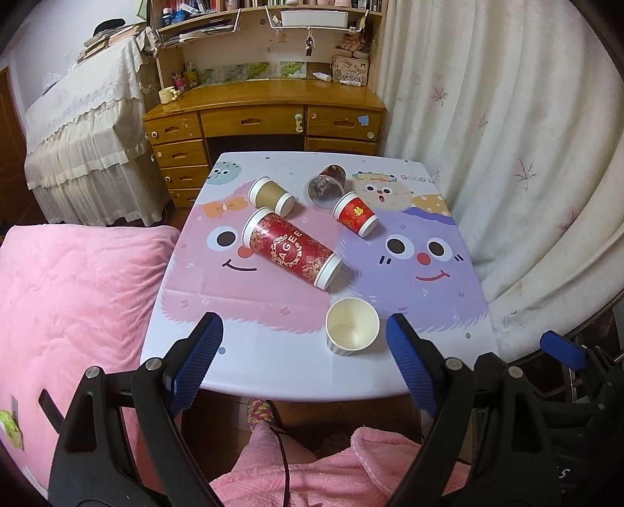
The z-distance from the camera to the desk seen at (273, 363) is 34.9 centimetres.
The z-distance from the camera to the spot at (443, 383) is 6.6 centimetres.
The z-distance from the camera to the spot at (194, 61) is 110.1 centimetres.
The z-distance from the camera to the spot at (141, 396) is 5.4 centimetres.
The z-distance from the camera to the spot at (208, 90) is 110.1 centimetres.
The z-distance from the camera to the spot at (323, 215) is 55.4 centimetres.
